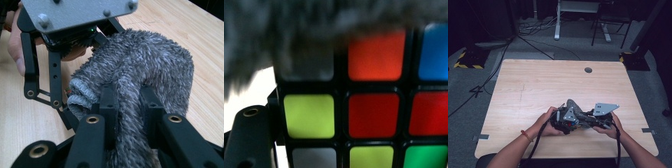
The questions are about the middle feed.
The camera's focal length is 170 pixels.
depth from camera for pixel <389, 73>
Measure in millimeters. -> roughly 60 mm
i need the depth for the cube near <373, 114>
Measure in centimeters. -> roughly 6.6 cm
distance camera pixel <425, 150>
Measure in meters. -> roughly 0.068 m
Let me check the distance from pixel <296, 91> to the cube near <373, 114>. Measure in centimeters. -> roughly 3.1 cm
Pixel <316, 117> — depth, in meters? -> roughly 0.068 m
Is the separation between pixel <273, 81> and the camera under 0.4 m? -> yes
